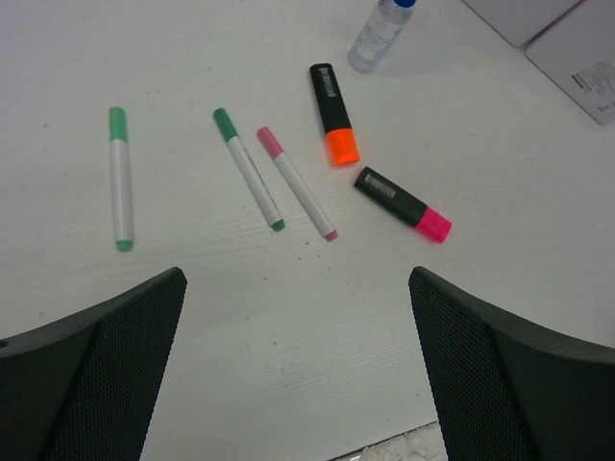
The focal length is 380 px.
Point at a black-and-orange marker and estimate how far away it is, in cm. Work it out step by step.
Location: (333, 115)
Edges: (319, 64), (347, 164)
Apparent span = √((347 - 319)² + (164 - 64)²) = 104 px
Actual span ≈ 10.5 cm
Depth = focal length · actual span / apparent span = 380 · 10.5 / 104 = 38.4 cm
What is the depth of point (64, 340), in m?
0.081
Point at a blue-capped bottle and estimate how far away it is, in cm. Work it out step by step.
Location: (389, 18)
Edges: (366, 23), (394, 40)
Apparent span = √((394 - 366)² + (40 - 23)²) = 33 px
Actual span ≈ 3.0 cm
Depth = focal length · actual span / apparent span = 380 · 3.0 / 33 = 34.5 cm
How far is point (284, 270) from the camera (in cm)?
33.7
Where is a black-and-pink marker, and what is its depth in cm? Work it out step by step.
Location: (385, 192)
Edges: (359, 176), (447, 234)
Apparent span = √((447 - 359)² + (234 - 176)²) = 105 px
Actual span ≈ 10.4 cm
Depth = focal length · actual span / apparent span = 380 · 10.4 / 105 = 37.6 cm
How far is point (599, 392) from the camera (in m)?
0.054
